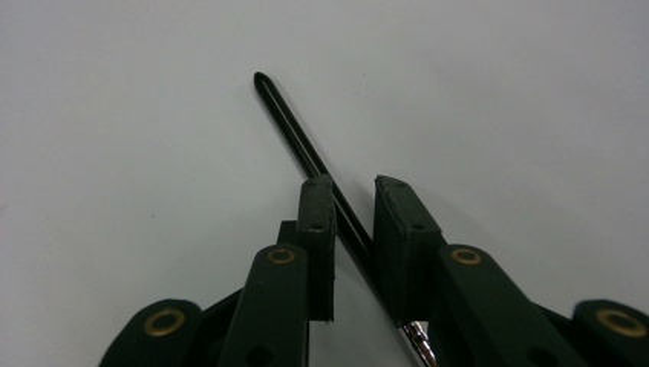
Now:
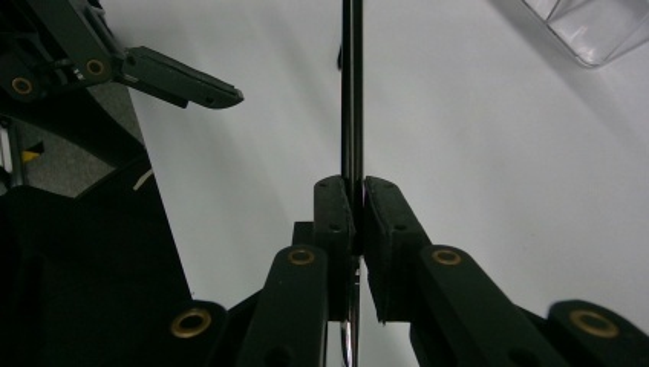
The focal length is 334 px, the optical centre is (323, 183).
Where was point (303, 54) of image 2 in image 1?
out of view
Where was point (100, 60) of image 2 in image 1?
moved
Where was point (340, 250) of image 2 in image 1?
on the gripper
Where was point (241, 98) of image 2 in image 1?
moved
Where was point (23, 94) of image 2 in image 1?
moved
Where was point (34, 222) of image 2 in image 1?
out of view
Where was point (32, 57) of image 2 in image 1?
moved
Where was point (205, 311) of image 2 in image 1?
on the gripper
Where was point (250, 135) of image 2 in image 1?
out of view
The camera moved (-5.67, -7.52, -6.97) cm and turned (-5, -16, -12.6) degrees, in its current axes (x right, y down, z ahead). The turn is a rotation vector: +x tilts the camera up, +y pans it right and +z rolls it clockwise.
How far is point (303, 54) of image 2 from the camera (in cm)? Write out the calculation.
Same point in image 1: out of view, so can't triangulate
Depth ≈ 25.2 cm
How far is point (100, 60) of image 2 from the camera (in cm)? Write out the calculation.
Same point in image 1: it moved, so can't triangulate
Depth ≈ 11.3 cm
